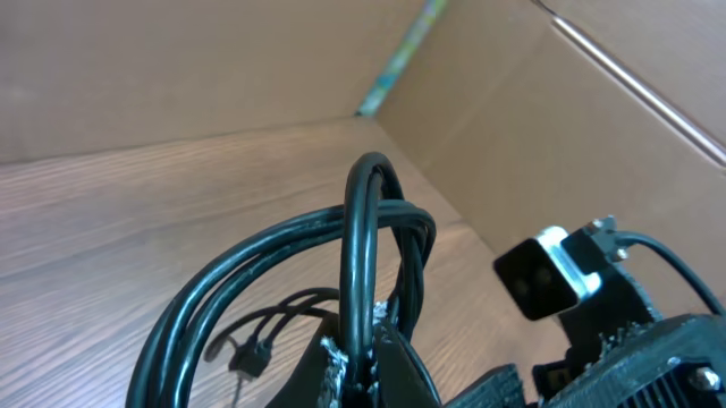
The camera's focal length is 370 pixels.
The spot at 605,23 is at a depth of 63.6 cm.
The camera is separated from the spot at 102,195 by 51.2 cm.
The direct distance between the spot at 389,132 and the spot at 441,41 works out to 26.1 cm.
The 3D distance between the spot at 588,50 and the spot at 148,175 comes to 78.2 cm.
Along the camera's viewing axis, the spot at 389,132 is 99.3 cm out.
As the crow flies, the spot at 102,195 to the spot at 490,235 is 76.5 cm.
